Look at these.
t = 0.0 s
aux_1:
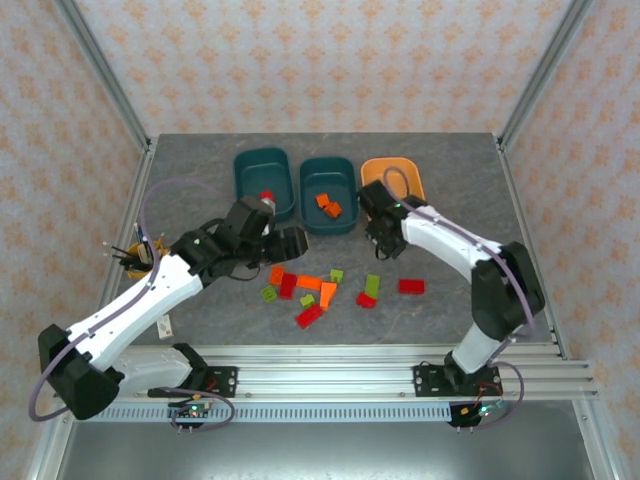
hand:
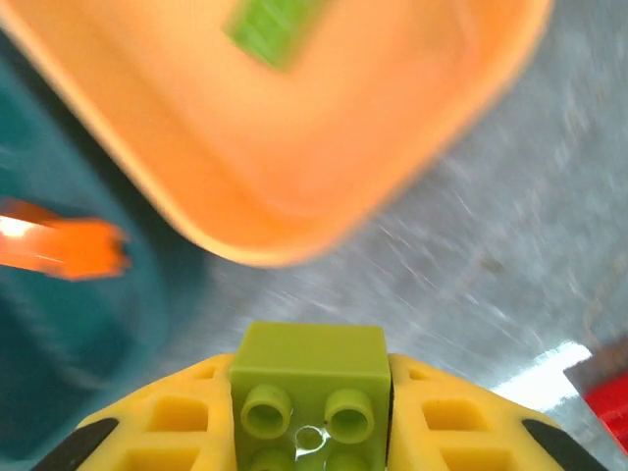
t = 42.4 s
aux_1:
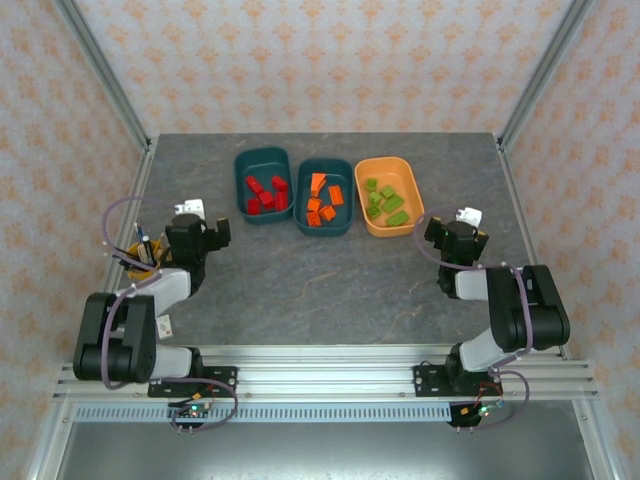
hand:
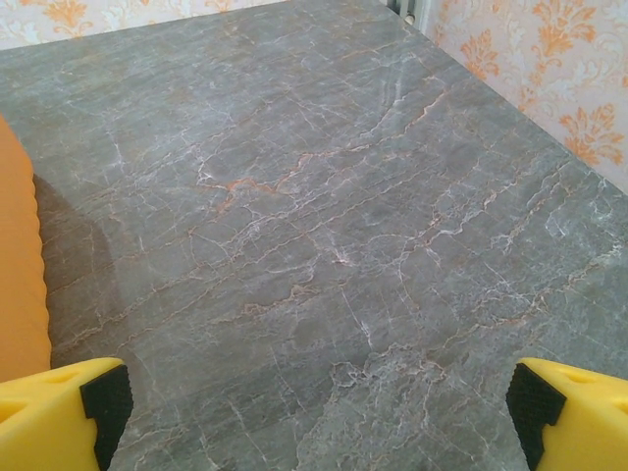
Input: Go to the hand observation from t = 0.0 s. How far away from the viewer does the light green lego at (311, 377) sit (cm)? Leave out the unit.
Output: 7.1
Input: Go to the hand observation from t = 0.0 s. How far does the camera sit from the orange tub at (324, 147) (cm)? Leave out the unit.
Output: 19.6
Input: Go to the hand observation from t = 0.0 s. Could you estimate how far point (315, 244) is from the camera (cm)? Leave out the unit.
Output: 13.7
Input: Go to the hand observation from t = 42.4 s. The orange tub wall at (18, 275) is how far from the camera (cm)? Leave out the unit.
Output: 15.9
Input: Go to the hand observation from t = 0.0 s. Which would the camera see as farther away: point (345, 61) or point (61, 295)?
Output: point (61, 295)
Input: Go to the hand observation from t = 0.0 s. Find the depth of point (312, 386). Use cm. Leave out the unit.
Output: 7.2
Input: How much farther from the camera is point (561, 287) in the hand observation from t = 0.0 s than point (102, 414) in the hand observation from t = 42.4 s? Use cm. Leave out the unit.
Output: 9.5
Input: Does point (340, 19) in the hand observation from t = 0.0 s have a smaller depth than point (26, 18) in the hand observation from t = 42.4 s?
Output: Yes.
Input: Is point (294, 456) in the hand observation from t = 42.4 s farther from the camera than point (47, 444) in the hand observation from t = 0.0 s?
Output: No.
